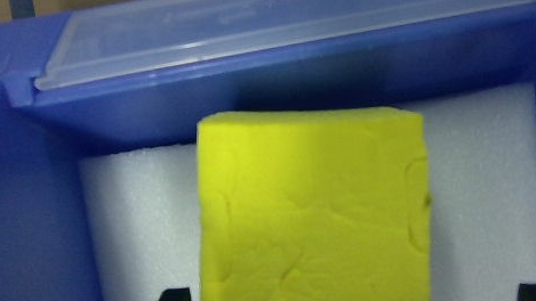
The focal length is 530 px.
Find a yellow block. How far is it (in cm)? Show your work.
Location: (314, 200)
Edge pixels: (202, 238), (427, 233)
Apparent span = √((427 − 202)² + (238 − 233)²) = 225 px
Physical span ≈ 5.6 cm
Distance from the camera = focal length × physical span ÷ apparent span = 530 × 5.6 ÷ 225 = 13.2 cm
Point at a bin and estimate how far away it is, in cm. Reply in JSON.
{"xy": [526, 6], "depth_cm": 15.9}
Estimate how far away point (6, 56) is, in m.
0.16
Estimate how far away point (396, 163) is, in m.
0.13
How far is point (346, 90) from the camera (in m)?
0.18
